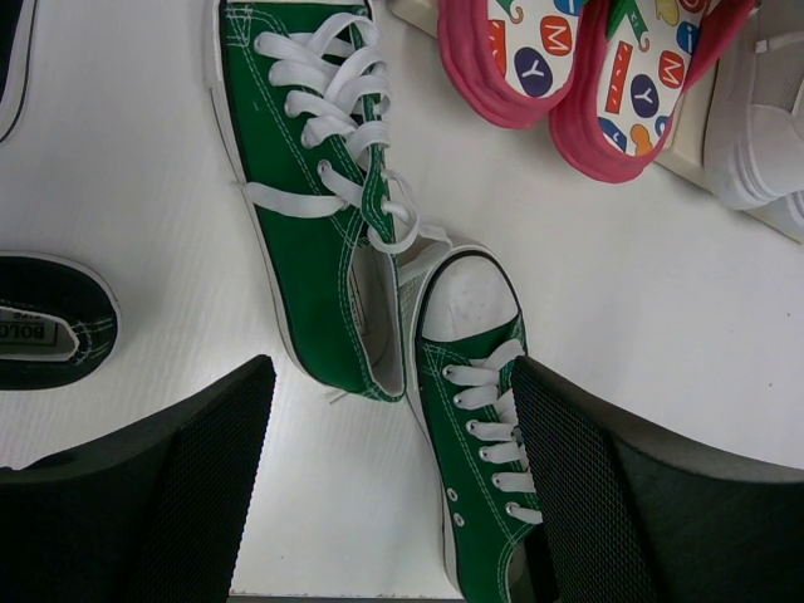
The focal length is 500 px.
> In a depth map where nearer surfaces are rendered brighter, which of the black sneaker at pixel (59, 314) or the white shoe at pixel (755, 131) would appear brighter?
the black sneaker
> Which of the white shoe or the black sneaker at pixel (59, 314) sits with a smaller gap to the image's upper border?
the white shoe
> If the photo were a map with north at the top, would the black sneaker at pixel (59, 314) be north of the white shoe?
no
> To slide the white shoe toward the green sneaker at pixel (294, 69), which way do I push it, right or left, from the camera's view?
left
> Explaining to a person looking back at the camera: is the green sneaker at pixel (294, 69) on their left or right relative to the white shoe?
right
